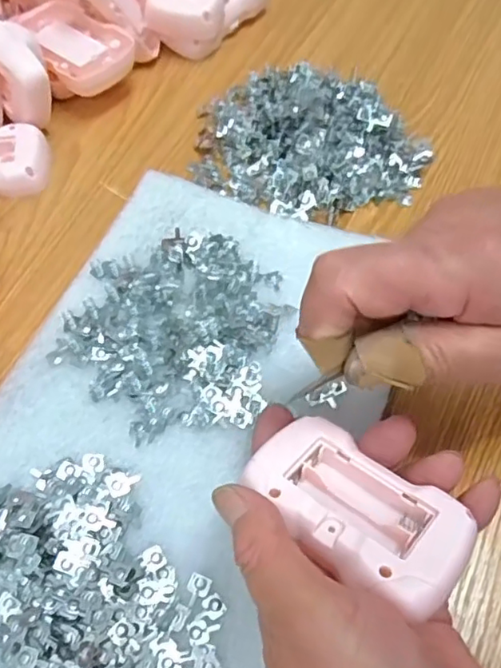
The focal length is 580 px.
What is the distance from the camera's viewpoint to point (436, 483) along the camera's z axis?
219 millimetres

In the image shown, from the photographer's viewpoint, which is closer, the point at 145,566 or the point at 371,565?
the point at 371,565

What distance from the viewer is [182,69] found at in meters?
0.465

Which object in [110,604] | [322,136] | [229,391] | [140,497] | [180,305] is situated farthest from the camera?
[322,136]

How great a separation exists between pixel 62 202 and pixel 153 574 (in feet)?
0.829

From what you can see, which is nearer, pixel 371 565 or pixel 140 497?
pixel 371 565

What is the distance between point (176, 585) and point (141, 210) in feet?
0.750

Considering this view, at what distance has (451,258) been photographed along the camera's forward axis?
193 millimetres

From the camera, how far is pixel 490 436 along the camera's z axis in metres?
0.286

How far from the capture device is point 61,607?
23.2 centimetres

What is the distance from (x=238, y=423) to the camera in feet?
0.931

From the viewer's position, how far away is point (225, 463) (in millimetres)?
273

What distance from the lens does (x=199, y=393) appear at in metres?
0.293

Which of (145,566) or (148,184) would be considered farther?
(148,184)

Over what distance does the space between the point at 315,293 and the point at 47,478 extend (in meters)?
0.159

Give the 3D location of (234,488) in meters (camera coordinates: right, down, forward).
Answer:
(-0.006, 0.058, 0.209)

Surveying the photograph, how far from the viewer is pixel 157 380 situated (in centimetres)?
29.8

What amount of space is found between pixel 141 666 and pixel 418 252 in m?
0.191

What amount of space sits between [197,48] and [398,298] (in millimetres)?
340

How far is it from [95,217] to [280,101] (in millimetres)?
143

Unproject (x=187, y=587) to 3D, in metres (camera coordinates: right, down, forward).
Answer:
(-0.027, 0.110, 0.239)

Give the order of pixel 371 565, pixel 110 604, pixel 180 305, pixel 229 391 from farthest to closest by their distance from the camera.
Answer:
pixel 180 305 > pixel 229 391 > pixel 110 604 > pixel 371 565

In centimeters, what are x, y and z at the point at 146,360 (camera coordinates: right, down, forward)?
(-5.5, 1.5, 30.5)
